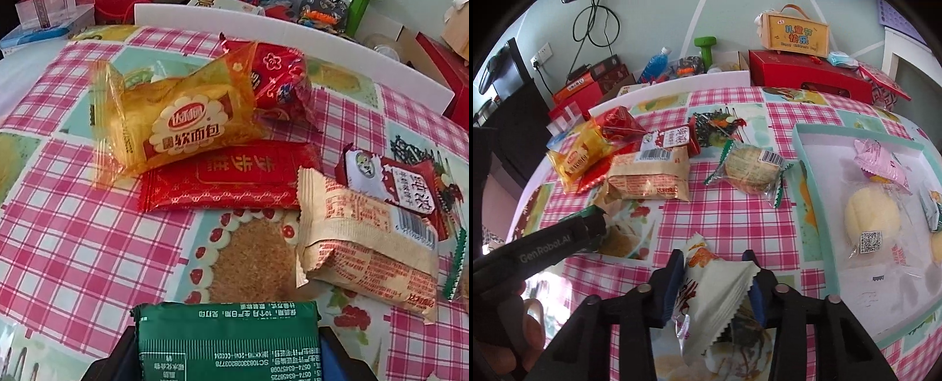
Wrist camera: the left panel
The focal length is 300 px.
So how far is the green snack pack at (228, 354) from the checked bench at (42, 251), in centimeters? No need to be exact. The distance is about 12 centimeters.
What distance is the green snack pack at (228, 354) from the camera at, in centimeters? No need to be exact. Looks like 9 centimeters.
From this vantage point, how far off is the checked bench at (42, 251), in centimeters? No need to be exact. The depth is 14 centimeters.
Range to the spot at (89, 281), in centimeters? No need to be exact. Roughly 14 centimeters.
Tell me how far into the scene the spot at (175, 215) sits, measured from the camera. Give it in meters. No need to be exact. It's 0.17 meters away.
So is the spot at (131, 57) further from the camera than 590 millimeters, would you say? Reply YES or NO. NO
